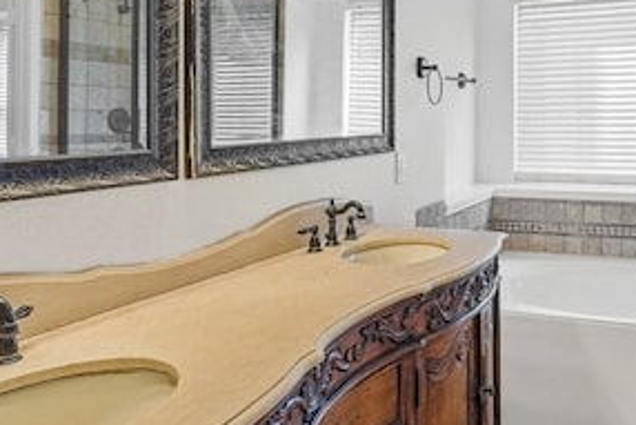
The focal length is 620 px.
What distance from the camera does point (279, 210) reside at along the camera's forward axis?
6.15 feet

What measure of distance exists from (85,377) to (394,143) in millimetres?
1529

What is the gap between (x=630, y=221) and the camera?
316cm

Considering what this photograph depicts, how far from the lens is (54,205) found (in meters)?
1.31

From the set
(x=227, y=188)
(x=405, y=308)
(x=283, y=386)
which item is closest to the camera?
(x=283, y=386)

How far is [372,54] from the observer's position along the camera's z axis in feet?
7.36

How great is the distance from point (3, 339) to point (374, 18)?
1.59 meters

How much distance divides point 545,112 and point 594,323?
1694 millimetres

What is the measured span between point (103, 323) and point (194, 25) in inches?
27.0

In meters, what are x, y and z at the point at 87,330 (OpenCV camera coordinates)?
(-0.39, 0.20, 1.28)

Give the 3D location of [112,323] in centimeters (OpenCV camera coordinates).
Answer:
(-36, 19, 130)

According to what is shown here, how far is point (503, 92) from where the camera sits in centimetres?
371

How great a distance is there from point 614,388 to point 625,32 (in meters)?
2.06

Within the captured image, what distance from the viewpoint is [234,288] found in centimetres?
151

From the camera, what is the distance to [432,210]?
2.75 metres

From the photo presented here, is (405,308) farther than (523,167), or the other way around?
(523,167)

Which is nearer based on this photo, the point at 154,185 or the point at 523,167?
the point at 154,185

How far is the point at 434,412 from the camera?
5.10 feet

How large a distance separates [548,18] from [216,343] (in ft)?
10.2

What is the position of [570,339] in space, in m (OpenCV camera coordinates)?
(1.00, 0.50, 2.35)

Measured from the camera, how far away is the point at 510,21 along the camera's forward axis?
3606mm

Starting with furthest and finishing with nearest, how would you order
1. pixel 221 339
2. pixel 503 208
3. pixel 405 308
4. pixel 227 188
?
pixel 503 208
pixel 227 188
pixel 405 308
pixel 221 339
